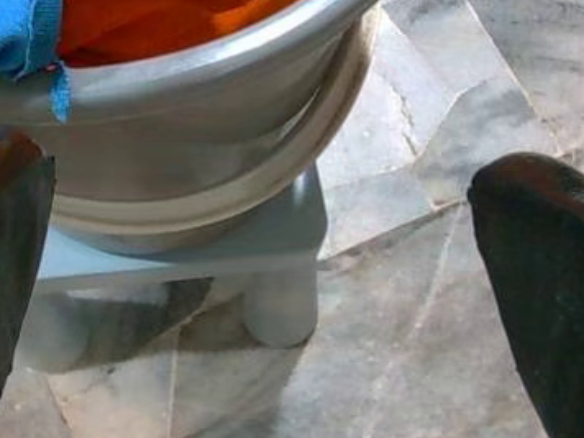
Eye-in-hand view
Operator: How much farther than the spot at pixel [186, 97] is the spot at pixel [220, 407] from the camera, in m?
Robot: 0.517
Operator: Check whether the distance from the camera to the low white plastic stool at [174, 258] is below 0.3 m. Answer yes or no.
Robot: no
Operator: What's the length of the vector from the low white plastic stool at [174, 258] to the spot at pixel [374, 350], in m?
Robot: 0.343
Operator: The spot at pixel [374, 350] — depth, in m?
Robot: 0.772
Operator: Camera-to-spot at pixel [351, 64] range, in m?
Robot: 0.372
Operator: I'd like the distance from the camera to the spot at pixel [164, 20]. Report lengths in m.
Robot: 0.261
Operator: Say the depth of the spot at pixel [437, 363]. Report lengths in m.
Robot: 0.775
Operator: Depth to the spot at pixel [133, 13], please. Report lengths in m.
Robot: 0.255
